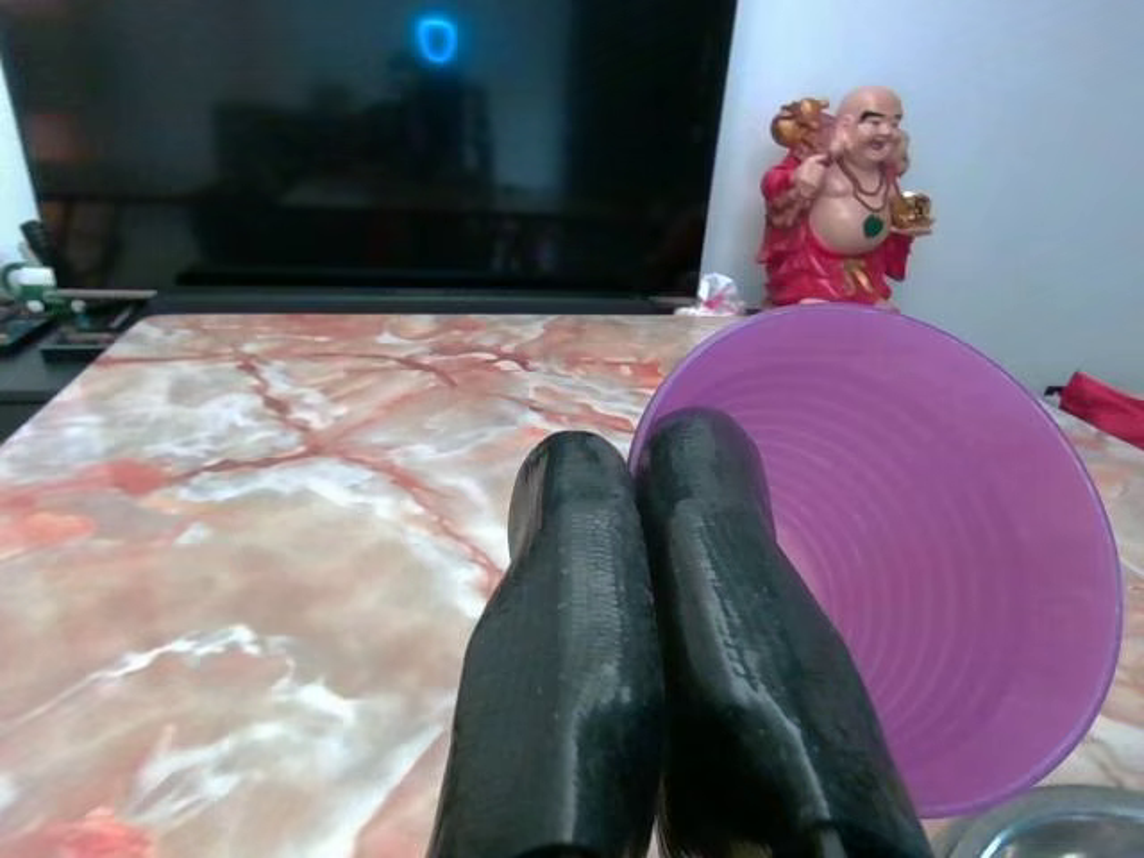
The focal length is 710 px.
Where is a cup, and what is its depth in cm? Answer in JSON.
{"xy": [912, 535], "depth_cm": 13.8}
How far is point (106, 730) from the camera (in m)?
0.275
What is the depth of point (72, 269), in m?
1.099
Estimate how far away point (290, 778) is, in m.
0.261
